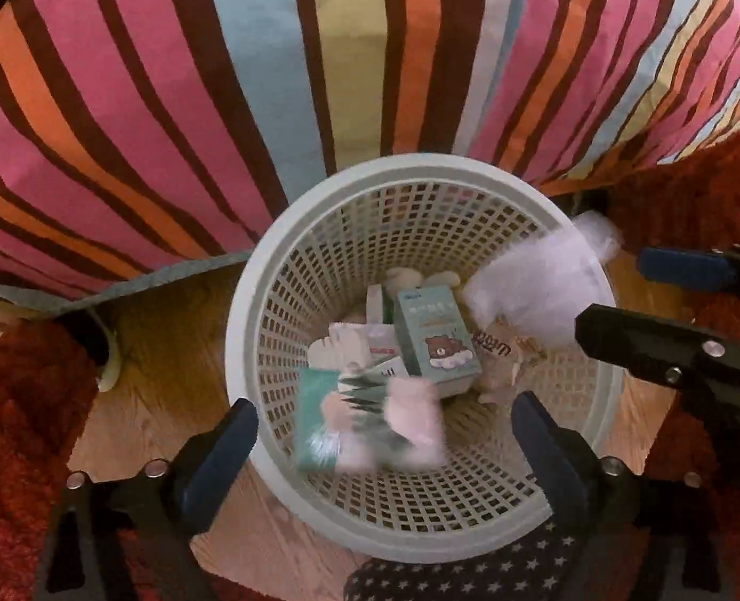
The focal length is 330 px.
**Question:** How do the point at (335,211) and the point at (163,476) compare, which is closer to the camera?
**Answer:** point at (163,476)

**Question:** How do the point at (392,350) and the point at (209,184) compare, which is closer to the camera?
**Answer:** point at (209,184)

**Question:** How do the point at (257,502) and the point at (122,268) compare, which is closer to the camera?
**Answer:** point at (122,268)

**Question:** the depth at the point at (445,229) (millimeters)? Just the number.
**Answer:** 253

**Question:** What is the distance between the point at (122,268) and the point at (209,184), measured point to point (millimeters)? Just the number.
**Answer:** 120

**Question:** How far apart, point to point, are the point at (392,350) and the point at (163,476) (millimeters)? Just the number.
**Answer:** 216

